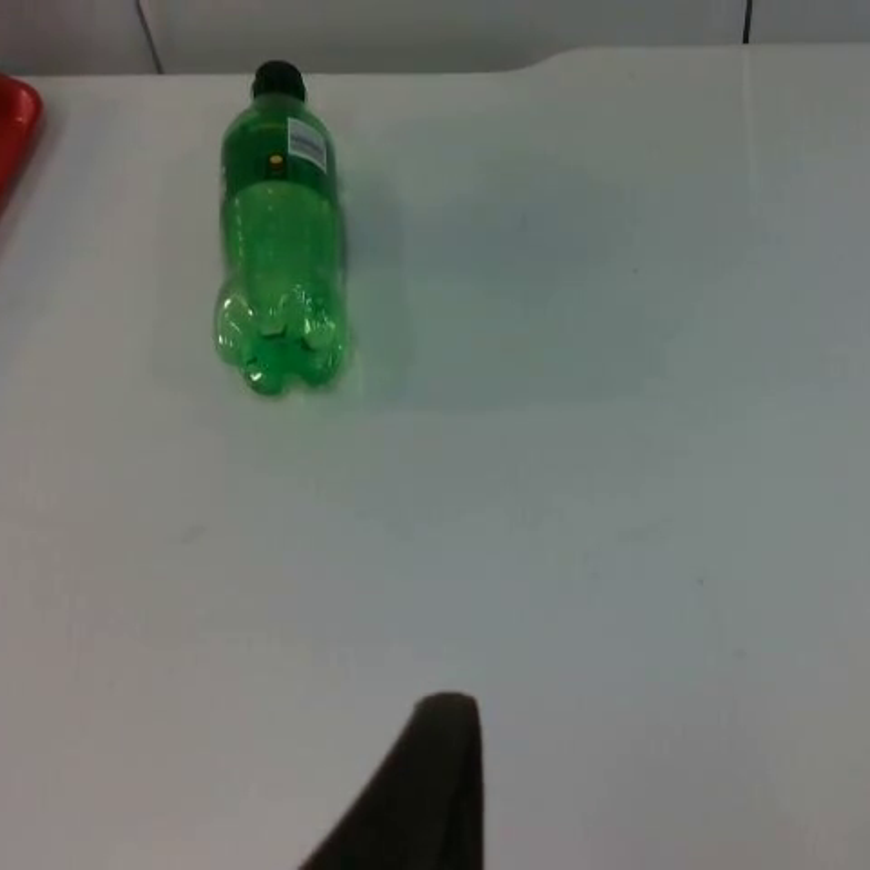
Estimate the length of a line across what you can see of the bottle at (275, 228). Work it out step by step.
True size ~ 6.0 cm
Opposite edges: (222, 228), (341, 228)
Apparent size = 341 - 222 = 119 px
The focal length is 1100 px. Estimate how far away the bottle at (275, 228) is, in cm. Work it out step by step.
Distance from the camera = focal length * true size / apparent size = 1100 * 6.0 / 119 = 55.5 cm
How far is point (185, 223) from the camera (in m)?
0.638
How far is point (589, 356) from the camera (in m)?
0.558
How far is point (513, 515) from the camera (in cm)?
49.4
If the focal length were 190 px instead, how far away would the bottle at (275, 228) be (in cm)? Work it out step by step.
Distance from the camera = focal length * true size / apparent size = 190 * 6.0 / 119 = 9.6 cm
